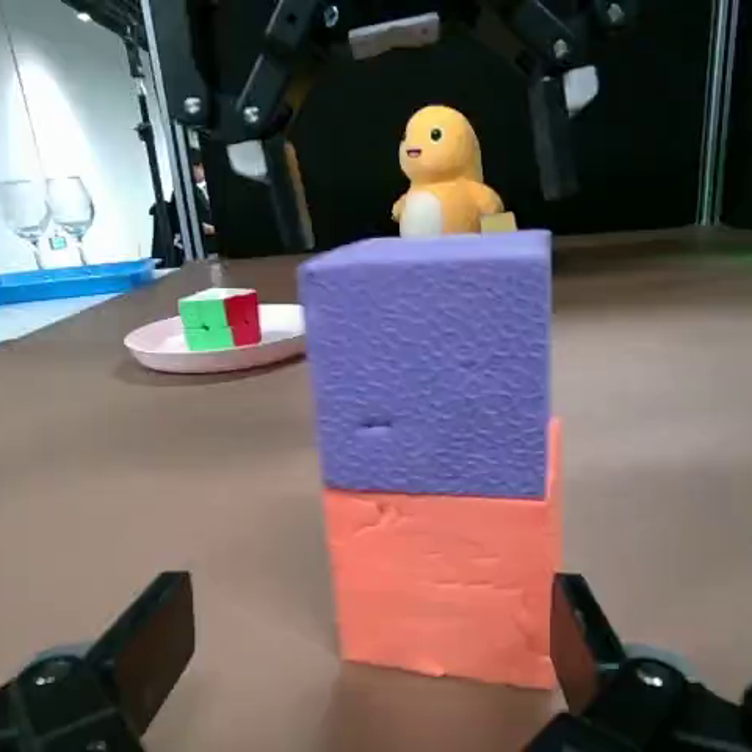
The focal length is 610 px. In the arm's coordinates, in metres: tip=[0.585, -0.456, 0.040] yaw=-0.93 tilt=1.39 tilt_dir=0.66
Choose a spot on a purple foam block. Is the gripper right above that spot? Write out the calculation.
Purple foam block: at (431, 362)
Where the gripper would land: (392, 708)
Gap right in the image ≈ 0.018 m
Gap up in the image ≈ 0.009 m
Image right, in the arm's axes = (cos(yaw), sin(yaw)) = (cos(-0.93), sin(-0.93)) = (0.598, -0.802)
Image up, in the arm's axes = (-sin(yaw), cos(yaw)) = (0.802, 0.598)
Move = gap right × image right + gap up × image up = 0.018 × (0.598, -0.802) + 0.009 × (0.802, 0.598) = (0.018, -0.009) m
New position = tip + move = (0.585, -0.456) + (0.018, -0.009) = (0.603, -0.465) m
Length of the move = √(0.018² + (-0.009)²) = 0.02012 m
Lined up (within 0.02 m)? 0.02012 ≥ 0.02, so no
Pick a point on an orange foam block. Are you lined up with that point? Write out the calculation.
Orange foam block: at (445, 580)
Where the gripper would land: (392, 708)
Gap right in the image ≈ 0.017 m
Gap up in the image ≈ 0.011 m
Image right, in the arm's axes = (cos(yaw), sin(yaw)) = (cos(-0.93), sin(-0.93)) = (0.598, -0.802)
Image up, in the arm's axes = (-sin(yaw), cos(yaw)) = (0.802, 0.598)
Move = gap right × image right + gap up × image up = 0.017 × (0.598, -0.802) + 0.011 × (0.802, 0.598) = (0.019, -0.007) m
New position = tip + move = (0.585, -0.456) + (0.019, -0.007) = (0.604, -0.463) m
Length of the move = √(0.019² + (-0.007)²) = 0.02025 m
Lined up (within 0.02 m)? 0.02025 ≥ 0.02, so no
